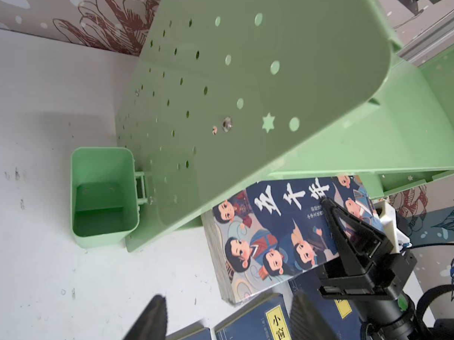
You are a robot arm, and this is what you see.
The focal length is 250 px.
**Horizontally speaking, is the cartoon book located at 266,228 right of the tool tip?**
Yes.

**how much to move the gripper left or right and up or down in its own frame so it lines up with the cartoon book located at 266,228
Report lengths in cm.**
right 4.0 / down 8.2

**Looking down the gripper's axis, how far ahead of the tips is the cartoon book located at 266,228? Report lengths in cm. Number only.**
13.4

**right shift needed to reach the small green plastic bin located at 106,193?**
No.

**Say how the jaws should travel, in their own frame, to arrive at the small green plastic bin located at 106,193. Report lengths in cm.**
left 16.5 / down 10.7 / forward 23.5

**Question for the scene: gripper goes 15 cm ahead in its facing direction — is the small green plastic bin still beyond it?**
Yes.

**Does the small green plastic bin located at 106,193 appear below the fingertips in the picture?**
No.

